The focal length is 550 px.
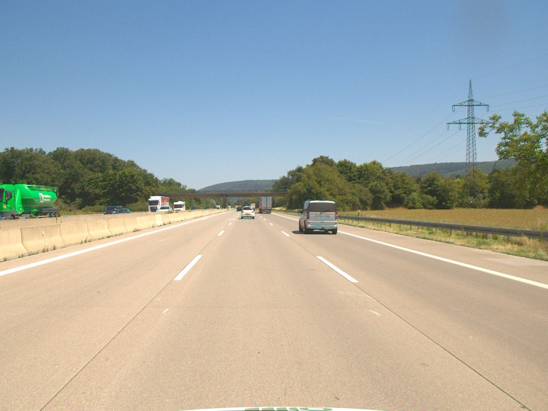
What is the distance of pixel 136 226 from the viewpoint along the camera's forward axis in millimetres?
33450

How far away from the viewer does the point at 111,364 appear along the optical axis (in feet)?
17.4

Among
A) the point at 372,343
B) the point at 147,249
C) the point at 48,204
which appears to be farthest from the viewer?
the point at 48,204

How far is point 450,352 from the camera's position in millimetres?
6050

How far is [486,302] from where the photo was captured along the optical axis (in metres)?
9.18

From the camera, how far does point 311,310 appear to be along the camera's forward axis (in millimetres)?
8329

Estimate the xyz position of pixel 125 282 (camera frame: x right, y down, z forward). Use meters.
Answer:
(-3.00, 1.49, 11.10)

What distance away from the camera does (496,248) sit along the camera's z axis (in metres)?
21.8

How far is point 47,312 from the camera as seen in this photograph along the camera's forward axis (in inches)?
309

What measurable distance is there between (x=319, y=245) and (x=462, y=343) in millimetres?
16389

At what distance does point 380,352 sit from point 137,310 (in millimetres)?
3843

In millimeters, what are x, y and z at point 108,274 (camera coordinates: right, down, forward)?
(-3766, 1488, 12448)

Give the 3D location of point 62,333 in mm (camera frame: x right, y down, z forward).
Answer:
(-2575, 1478, 6661)

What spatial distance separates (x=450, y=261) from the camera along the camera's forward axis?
16.2 metres

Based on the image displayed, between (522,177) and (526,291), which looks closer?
(526,291)

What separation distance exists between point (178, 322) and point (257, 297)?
236 centimetres

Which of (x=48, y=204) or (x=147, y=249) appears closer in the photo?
(x=147, y=249)

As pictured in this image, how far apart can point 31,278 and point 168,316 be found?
212 inches

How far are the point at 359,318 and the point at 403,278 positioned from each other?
462 cm

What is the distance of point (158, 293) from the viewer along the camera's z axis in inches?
388

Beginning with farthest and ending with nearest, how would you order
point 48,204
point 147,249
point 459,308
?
point 48,204, point 147,249, point 459,308

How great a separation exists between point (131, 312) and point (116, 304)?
735mm
